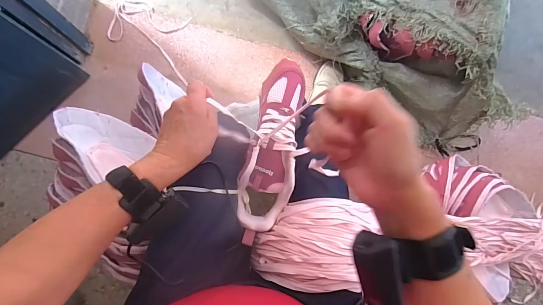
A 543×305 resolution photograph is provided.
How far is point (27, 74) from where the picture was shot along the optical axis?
2.523ft

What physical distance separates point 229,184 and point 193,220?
0.237 feet

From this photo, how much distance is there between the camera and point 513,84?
1.125 meters

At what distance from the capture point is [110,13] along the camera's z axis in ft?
3.186

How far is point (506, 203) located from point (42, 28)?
131.1 centimetres

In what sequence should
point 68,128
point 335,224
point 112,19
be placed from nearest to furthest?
point 335,224, point 68,128, point 112,19

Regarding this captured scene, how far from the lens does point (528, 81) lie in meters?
1.158

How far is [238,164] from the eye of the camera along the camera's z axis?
469 mm

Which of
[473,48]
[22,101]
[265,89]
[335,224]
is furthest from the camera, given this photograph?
[22,101]

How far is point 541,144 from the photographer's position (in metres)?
1.061

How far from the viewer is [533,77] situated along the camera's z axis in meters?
1.186

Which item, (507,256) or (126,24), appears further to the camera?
(126,24)

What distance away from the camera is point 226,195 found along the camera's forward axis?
0.461 metres

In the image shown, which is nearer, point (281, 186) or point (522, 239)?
point (281, 186)

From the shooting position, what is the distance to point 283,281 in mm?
461

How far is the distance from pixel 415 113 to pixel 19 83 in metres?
1.059

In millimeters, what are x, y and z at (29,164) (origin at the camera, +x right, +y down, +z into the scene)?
(-696, 33, 899)

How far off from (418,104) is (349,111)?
2.368 ft

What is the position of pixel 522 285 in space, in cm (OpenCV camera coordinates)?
(77.3, 41.0, 96.3)

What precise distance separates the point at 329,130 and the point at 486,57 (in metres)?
0.625

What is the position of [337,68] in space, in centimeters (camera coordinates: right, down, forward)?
(20.0, -25.2, 93.9)

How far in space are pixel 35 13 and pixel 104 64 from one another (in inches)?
8.78
